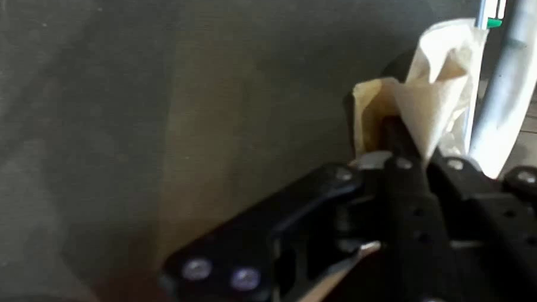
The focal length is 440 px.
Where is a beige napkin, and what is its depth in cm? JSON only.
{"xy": [429, 99], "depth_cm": 13.8}
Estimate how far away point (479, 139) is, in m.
0.258
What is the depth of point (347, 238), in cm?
12.4
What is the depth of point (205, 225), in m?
0.183
